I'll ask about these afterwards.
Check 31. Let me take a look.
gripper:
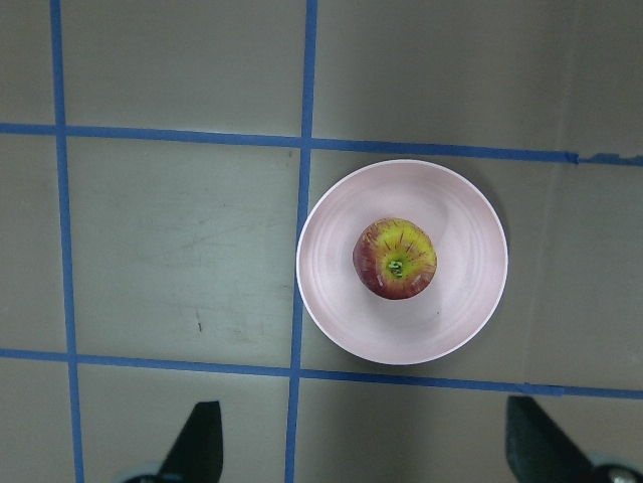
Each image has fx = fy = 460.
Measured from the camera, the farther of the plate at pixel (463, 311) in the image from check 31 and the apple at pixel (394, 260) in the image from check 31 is the plate.
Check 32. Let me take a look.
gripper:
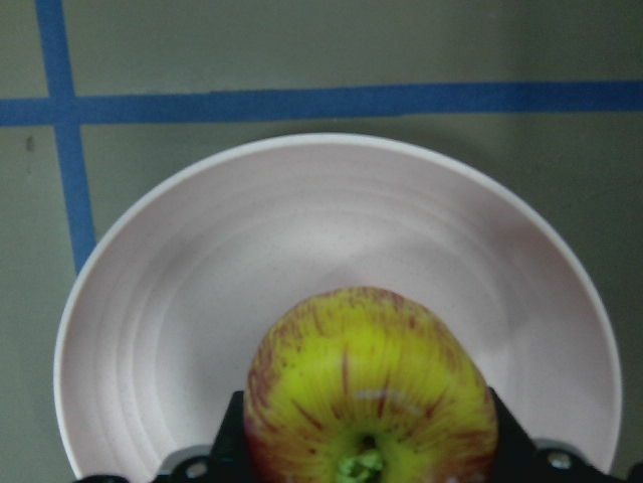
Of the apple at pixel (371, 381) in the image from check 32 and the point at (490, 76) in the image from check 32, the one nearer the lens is the apple at pixel (371, 381) in the image from check 32.
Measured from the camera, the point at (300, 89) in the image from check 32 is 0.16 metres away.
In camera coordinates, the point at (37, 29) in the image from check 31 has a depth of 0.44 metres.
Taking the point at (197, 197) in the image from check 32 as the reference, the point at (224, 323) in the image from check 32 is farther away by 0.03 metres.
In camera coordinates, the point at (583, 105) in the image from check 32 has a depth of 0.16 metres.
